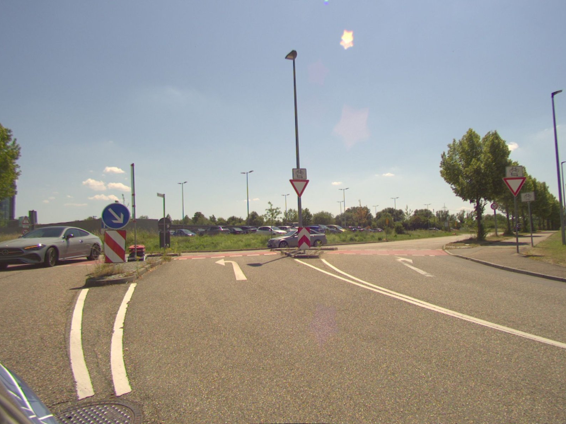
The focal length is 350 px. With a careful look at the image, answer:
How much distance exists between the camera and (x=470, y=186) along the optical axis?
78.3 feet

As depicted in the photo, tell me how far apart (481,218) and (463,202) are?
101 inches

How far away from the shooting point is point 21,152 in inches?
1047

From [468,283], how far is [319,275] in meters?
4.04

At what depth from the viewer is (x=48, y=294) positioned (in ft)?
26.3

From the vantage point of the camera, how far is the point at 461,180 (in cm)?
2325

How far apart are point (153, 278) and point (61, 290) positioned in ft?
7.61

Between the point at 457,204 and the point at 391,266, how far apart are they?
1118cm

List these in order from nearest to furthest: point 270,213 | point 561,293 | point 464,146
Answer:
point 561,293, point 464,146, point 270,213

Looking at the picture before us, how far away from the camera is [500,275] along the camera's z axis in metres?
10.4

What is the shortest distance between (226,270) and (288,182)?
438 cm

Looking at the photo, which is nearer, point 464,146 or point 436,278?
point 436,278

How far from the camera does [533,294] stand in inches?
316

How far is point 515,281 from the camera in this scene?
9511 millimetres

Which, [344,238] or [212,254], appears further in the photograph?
[344,238]

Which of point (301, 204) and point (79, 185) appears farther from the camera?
point (301, 204)

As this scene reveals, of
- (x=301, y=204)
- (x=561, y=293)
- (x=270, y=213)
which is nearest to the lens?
(x=561, y=293)

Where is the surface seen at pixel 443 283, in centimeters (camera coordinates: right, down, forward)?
(435, 188, 937)

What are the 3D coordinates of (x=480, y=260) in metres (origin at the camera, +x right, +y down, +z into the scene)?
(9.09, 2.18, 15.87)

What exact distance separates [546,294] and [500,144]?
1755 cm

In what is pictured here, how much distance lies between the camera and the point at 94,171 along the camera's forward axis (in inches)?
323

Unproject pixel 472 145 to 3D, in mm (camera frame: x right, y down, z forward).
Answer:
(12741, -4339, 23243)

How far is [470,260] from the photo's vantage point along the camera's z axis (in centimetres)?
1646
